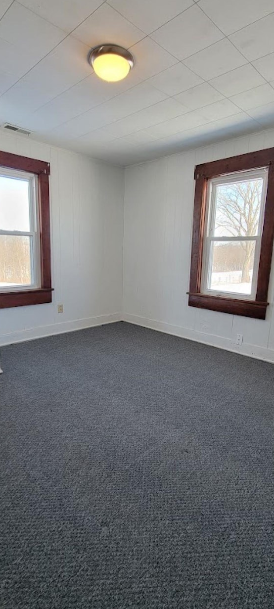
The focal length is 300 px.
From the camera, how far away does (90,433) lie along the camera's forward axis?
78.5 inches

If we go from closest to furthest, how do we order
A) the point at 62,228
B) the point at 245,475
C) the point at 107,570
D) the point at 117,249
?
the point at 107,570
the point at 245,475
the point at 62,228
the point at 117,249

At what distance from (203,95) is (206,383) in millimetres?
2493

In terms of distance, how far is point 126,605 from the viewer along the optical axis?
1.02 m

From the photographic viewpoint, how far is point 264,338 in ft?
11.2

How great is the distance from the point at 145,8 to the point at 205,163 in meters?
2.28

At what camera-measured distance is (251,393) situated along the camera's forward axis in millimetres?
2597

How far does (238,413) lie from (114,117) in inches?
115

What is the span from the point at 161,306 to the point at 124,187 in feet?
6.69

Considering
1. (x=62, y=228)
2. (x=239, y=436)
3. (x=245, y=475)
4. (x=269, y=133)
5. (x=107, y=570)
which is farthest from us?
(x=62, y=228)

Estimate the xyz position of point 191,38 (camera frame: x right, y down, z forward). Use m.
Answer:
(0.33, -1.62, 1.81)

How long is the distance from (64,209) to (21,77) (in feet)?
6.07

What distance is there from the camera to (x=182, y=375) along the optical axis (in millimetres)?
2936

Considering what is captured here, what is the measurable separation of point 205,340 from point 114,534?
290 centimetres

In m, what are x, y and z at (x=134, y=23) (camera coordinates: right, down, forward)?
(-0.01, -1.60, 1.70)

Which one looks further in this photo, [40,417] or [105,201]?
[105,201]

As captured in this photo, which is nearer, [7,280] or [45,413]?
[45,413]

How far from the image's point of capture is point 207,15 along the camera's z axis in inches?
64.3

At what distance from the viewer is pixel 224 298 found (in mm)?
3689

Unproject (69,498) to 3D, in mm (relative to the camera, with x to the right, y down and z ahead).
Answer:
(-334, 963, 1465)

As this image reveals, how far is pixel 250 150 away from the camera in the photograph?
3.30 meters

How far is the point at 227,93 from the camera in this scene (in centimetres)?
242

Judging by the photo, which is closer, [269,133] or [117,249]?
[269,133]
